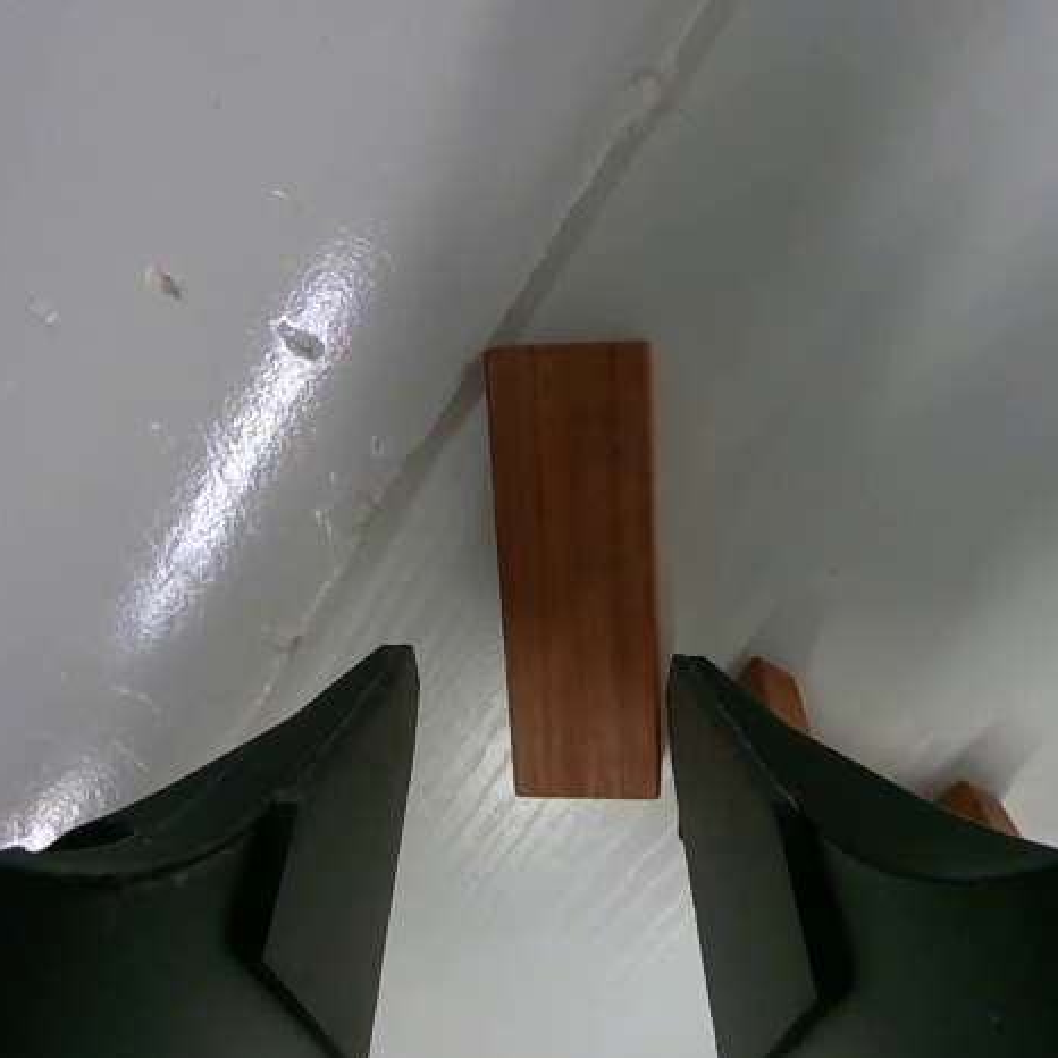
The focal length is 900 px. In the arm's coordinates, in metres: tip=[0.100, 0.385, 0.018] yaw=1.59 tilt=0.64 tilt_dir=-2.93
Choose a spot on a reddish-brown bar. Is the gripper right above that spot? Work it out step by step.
Reddish-brown bar: at (573, 595)
Going straight down, the gripper lands at: (549, 643)
Gap right in the image ≈ 0.004 m
Gap up in the image ≈ 0.009 m
Image right, in the arm's axes = (cos(yaw), sin(yaw)) = (cos(1.59), sin(1.59)) = (-0.019, 1.000)
Image up, in the arm's axes = (-sin(yaw), cos(yaw)) = (-1.000, -0.019)
Move = gap right × image right + gap up × image up = 0.004 × (-0.019, 1.000) + 0.009 × (-1.000, -0.019) = (-0.009, 0.004) m
New position = tip + move = (0.100, 0.385) + (-0.009, 0.004) = (0.091, 0.389) m
Length of the move = √((-0.009)² + 0.004²) = 0.010 m
Lined up (within 0.02 m)? 0.010 < 0.02, so yes
